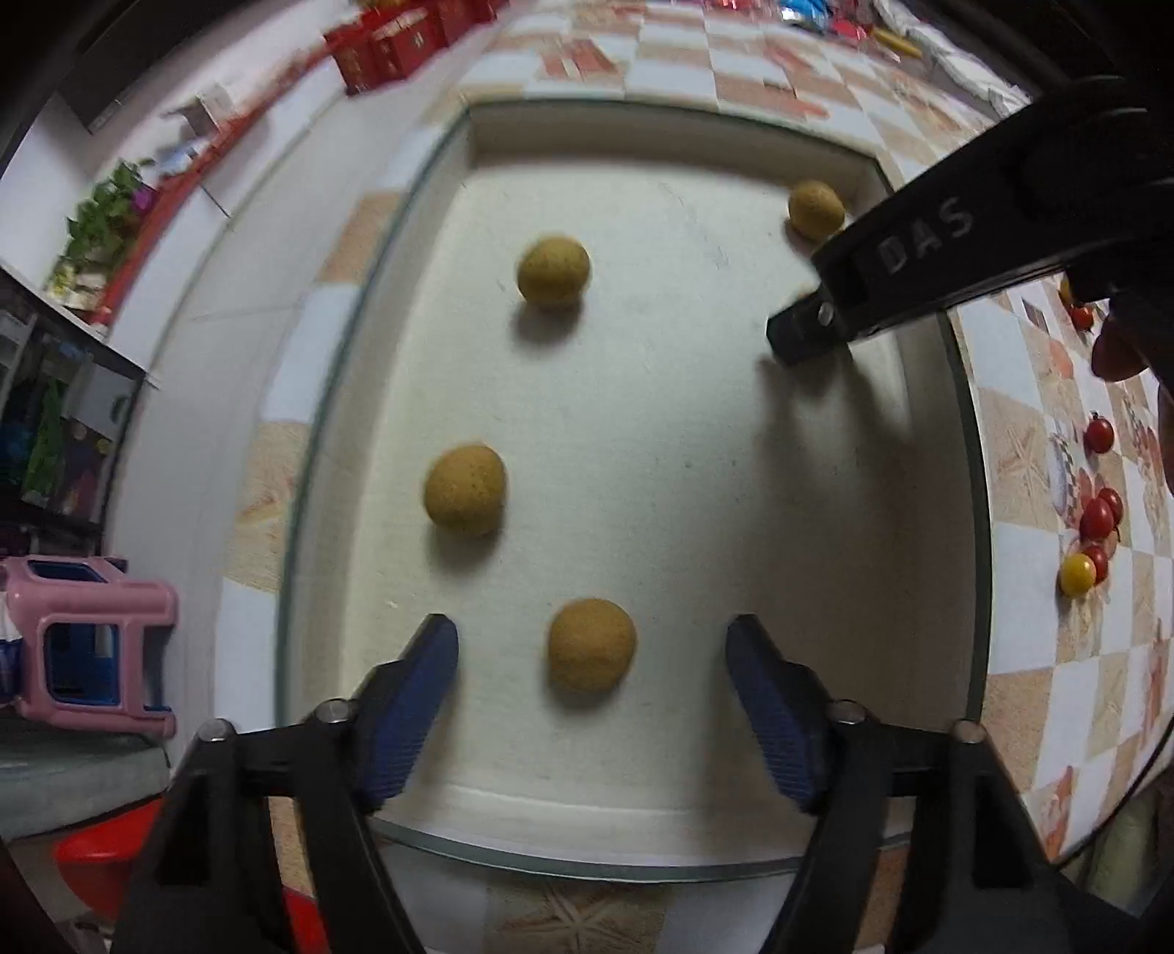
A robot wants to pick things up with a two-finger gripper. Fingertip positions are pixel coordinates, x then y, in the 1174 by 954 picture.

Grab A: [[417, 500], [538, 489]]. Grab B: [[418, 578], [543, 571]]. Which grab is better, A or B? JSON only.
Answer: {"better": "A", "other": "misses"}

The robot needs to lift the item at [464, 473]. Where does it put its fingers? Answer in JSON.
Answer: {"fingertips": [[426, 558], [528, 437]]}

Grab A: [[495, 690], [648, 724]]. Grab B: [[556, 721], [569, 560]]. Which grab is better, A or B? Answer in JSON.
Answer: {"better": "B", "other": "slips"}

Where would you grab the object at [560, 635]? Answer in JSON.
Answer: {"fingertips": [[513, 621], [666, 660]]}

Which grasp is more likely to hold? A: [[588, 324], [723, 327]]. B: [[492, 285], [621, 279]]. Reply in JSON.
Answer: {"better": "B", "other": "misses"}

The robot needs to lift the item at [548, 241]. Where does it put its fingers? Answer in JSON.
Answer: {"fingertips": [[492, 299], [622, 283]]}

